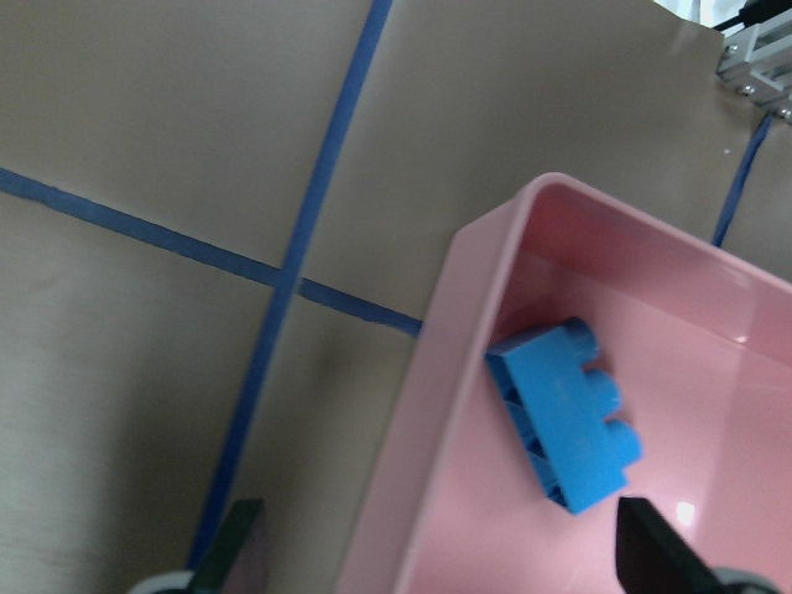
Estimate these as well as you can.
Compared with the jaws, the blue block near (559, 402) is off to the right.
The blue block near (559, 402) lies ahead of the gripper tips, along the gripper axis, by 5.5 inches.
